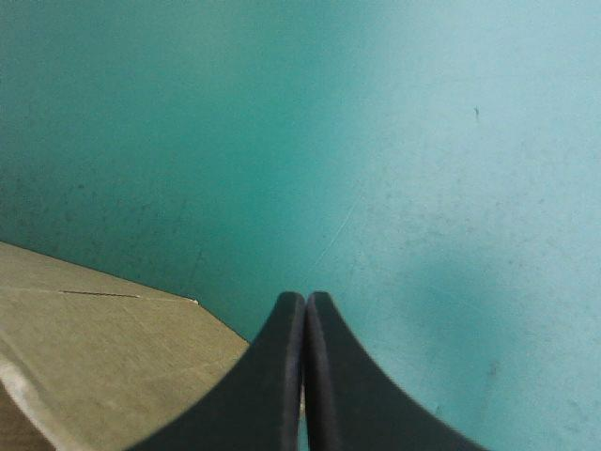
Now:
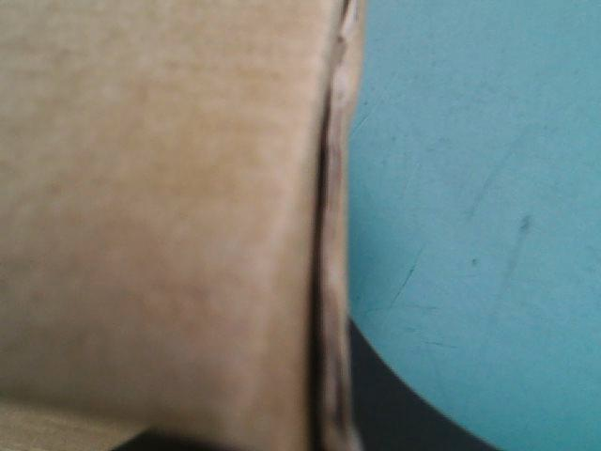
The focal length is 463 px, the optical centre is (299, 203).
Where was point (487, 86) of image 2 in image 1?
[441, 221]
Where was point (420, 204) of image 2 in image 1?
[377, 340]
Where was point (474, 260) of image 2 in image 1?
[436, 405]
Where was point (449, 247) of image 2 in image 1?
[409, 389]
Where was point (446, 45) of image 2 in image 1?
[398, 181]
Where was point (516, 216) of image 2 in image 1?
[479, 359]
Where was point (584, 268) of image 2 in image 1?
[561, 423]
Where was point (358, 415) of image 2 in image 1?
on the gripper
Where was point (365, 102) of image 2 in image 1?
[323, 237]
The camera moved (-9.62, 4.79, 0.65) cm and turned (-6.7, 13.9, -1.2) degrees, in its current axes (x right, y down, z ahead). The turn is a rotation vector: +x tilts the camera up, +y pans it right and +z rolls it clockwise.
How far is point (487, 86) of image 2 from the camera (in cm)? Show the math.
Same point in image 1: (441, 221)
Lens distortion: small
Without the rotation = (441, 221) rotated by (6.7, -13.9, 1.2) degrees = (325, 169)
Shift in x = 325 - 487 = -162 px
Pixels from centre = 325 - 299 = 26 px
Depth = (focal length · move right - pixels from centre · move ahead) / shift = (463 · (-9.62) - 26 · 0.65) / (-162) = (-4454.06 - 16.9) / (-162) = -4470.96 / (-162) = 27.6 cm
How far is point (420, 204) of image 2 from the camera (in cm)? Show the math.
Same point in image 1: (377, 340)
Lens distortion: small
Without the rotation = (377, 340) rotated by (6.7, -13.9, 1.2) degrees = (261, 282)
Shift in x = 261 - 420 = -159 px
Pixels from centre = 261 - 299 = -38 px
Depth = (focal length · move right - pixels from centre · move ahead) / shift = (463 · (-9.62) - (-38) · 0.65) / (-159) = (-4454.06 - (-24.7)) / (-159) = -4429.36 / (-159) = 27.9 cm
